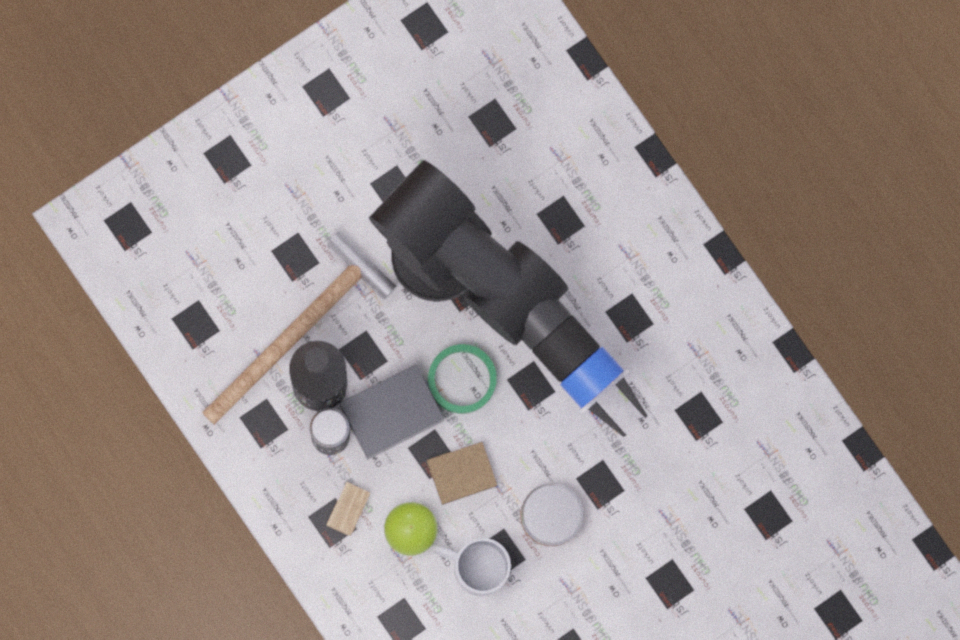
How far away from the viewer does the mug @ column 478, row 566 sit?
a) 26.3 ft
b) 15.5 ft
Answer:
b) 15.5 ft
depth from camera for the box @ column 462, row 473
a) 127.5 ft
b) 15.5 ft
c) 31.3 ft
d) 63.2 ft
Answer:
b) 15.5 ft
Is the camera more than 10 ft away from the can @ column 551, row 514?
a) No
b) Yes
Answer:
b) Yes
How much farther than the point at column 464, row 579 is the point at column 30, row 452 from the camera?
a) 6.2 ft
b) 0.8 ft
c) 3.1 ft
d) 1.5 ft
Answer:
c) 3.1 ft
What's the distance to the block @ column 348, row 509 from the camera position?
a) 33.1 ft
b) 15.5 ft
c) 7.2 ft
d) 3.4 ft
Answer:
b) 15.5 ft
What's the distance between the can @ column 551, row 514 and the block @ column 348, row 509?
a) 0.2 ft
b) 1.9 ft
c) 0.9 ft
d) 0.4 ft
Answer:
c) 0.9 ft
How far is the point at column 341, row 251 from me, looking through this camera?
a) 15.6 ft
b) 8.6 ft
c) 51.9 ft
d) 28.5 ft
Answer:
a) 15.6 ft
